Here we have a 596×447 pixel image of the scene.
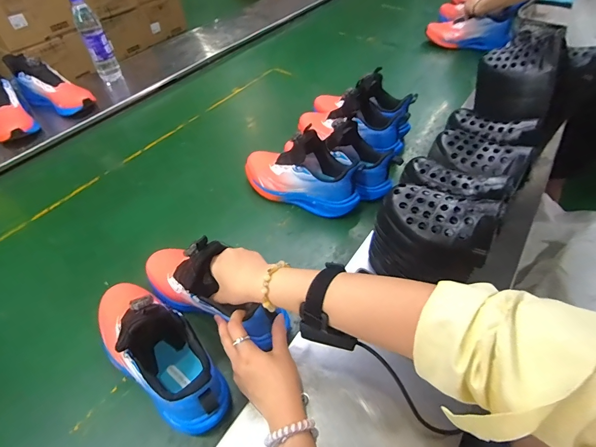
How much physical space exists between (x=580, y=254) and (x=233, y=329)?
2.570 ft

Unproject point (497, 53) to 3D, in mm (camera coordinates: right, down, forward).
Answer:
(389, -331, 654)

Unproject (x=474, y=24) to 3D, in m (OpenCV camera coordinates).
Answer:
(0.633, -0.713, 1.205)

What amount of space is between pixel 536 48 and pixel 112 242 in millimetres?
877

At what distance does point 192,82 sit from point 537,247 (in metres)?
1.107

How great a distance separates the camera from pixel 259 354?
410 millimetres

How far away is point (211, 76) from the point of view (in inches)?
43.06

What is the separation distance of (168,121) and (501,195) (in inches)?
36.72

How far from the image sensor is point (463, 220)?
1.378 ft

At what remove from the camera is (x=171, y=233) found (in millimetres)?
683

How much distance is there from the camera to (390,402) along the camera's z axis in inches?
16.97

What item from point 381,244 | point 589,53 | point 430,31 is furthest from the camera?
point 430,31

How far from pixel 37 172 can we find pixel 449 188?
37.26 inches

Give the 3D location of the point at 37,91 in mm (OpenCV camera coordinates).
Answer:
(-710, -359, 915)

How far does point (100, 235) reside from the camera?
695 mm

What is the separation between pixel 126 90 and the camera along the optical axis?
1113 mm

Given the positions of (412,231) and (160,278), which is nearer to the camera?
(412,231)

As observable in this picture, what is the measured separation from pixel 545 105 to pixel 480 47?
2.368 ft

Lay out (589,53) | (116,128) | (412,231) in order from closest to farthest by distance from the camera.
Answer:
(412,231) < (589,53) < (116,128)

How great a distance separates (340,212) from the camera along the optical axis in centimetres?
68.3

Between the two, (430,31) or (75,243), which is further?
(430,31)

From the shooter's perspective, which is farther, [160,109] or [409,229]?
[160,109]

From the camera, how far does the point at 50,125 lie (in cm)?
100.1
